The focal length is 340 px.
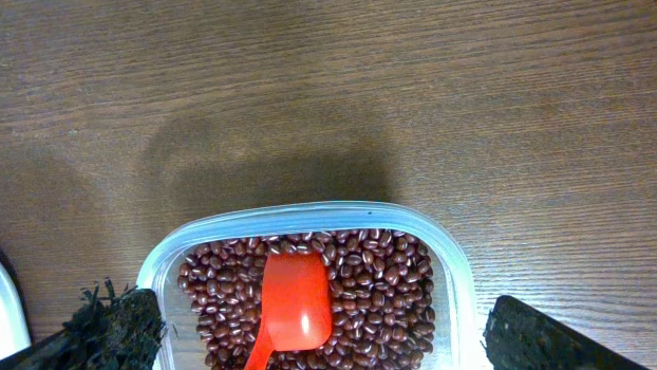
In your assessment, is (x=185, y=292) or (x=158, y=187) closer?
(x=185, y=292)

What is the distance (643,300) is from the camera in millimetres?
213

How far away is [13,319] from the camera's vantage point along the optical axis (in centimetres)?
24.1

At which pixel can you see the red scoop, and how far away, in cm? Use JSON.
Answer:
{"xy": [297, 301], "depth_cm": 16.8}

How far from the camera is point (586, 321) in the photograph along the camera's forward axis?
218mm

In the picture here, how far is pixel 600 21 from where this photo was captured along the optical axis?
0.202 meters

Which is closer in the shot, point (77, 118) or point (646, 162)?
point (646, 162)

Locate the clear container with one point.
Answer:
[447,271]

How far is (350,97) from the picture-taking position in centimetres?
21.9

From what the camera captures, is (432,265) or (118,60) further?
(118,60)

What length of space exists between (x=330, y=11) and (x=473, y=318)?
0.192 meters

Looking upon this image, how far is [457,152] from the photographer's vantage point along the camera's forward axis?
0.708ft

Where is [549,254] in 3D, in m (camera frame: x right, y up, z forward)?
(0.141, -0.044, 0.216)

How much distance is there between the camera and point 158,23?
8.97 inches

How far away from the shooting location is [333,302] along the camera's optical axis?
179 mm

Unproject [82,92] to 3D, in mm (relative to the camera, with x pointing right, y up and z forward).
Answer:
(-172, 65, 238)

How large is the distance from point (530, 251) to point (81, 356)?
9.18 inches

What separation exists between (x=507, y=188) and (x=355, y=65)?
0.406ft

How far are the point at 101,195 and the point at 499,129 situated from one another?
27.3cm
